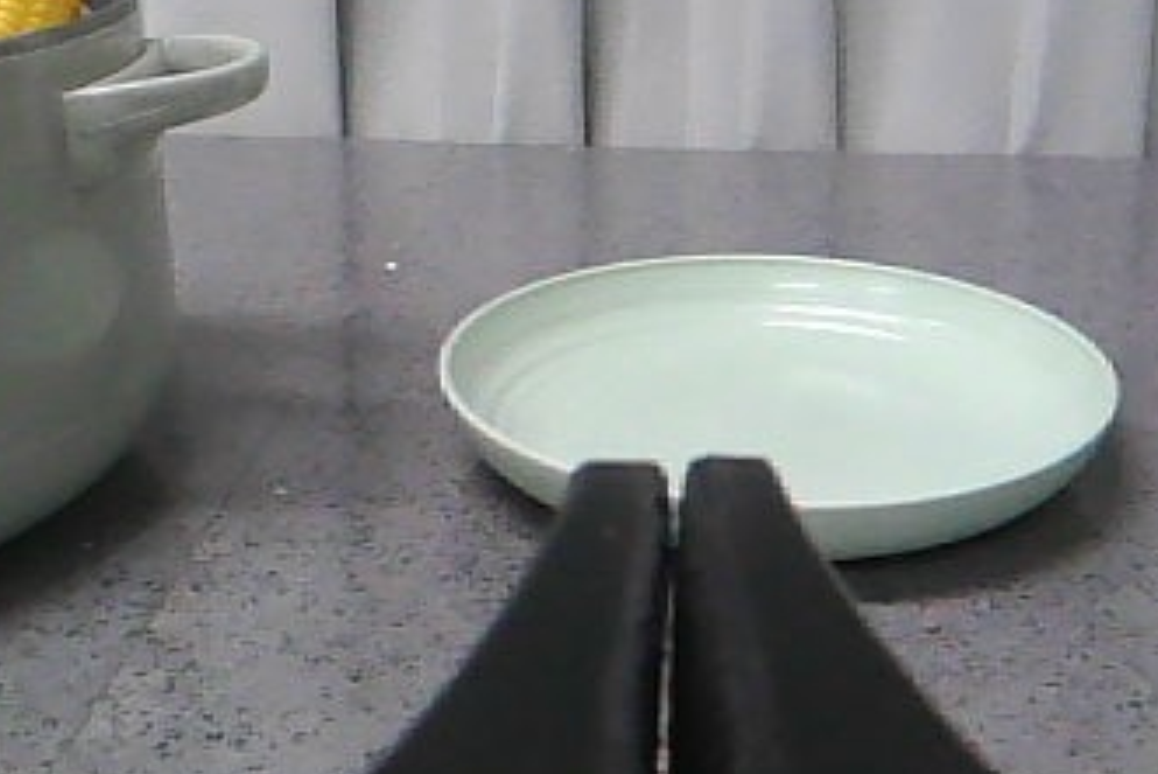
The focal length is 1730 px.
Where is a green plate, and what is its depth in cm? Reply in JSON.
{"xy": [785, 365], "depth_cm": 56.0}
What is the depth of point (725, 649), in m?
0.091
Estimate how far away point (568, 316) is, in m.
0.573
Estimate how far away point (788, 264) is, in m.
0.607
